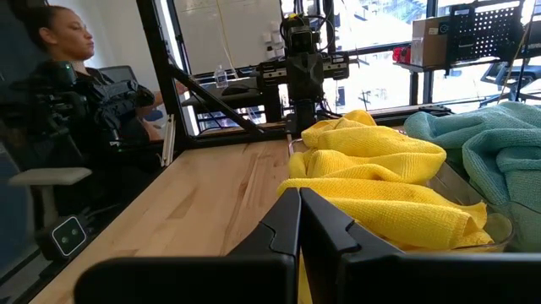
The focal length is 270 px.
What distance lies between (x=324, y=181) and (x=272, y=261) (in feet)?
0.69

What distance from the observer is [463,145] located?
0.30 m

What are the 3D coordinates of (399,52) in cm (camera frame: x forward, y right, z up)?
(297.6, 134.4, 109.7)

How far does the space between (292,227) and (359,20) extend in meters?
3.75

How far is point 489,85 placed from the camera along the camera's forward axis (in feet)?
10.03

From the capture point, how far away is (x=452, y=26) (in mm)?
2103

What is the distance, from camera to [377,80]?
11.190 feet

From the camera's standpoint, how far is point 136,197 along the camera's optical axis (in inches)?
22.38

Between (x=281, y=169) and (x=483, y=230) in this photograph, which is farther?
(x=281, y=169)

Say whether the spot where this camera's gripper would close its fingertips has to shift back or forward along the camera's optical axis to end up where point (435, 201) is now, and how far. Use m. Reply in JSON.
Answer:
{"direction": "forward", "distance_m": 0.122}

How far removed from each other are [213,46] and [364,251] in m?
3.70

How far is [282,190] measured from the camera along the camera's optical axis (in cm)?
24.4

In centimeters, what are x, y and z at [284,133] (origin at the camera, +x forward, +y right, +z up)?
(79.0, 2.6, 6.0)

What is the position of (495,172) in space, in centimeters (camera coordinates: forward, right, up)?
(26.8, 21.6, -1.8)

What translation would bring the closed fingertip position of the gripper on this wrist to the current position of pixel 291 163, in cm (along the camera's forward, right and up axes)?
(26.0, 1.1, 0.6)

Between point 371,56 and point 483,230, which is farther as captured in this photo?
point 371,56

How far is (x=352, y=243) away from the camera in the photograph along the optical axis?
64 mm

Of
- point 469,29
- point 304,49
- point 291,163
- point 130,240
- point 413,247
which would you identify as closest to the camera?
point 413,247

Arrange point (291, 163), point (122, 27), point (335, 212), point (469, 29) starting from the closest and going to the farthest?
point (335, 212), point (291, 163), point (469, 29), point (122, 27)

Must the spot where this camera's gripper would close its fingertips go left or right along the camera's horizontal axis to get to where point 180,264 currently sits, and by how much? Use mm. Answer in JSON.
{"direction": "left", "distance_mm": 23}

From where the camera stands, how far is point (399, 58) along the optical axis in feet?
9.72

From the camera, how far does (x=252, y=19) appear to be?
3.20 meters

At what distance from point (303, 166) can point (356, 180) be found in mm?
114

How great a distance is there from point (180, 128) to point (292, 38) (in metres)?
0.44

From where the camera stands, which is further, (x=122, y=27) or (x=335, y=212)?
(x=122, y=27)

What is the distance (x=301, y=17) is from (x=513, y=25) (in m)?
2.42

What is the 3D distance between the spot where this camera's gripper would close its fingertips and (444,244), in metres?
0.12
